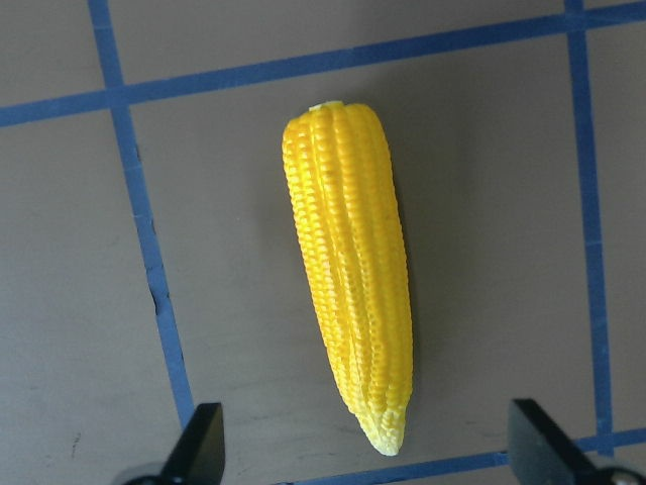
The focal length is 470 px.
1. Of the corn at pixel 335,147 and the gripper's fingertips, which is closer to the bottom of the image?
the gripper's fingertips
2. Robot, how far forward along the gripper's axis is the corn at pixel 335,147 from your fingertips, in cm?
4.8 cm
